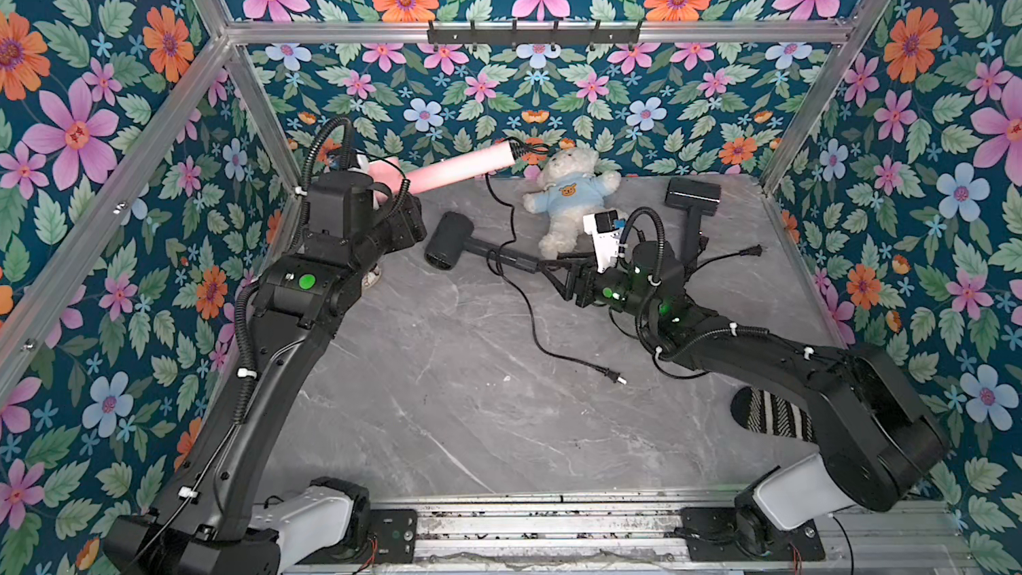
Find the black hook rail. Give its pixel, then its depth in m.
(514, 35), 0.942 m
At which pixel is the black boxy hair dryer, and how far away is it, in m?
(699, 197), 1.122 m
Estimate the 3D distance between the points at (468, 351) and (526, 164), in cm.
49.7
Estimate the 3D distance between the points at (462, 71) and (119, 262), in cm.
67.8
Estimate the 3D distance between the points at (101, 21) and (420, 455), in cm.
80.5
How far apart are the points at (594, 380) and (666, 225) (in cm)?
42.0
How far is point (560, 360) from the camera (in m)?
0.933
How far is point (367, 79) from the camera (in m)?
1.047
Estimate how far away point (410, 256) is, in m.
1.084
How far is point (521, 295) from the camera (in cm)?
95.1
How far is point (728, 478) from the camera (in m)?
0.809
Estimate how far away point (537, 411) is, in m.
0.879
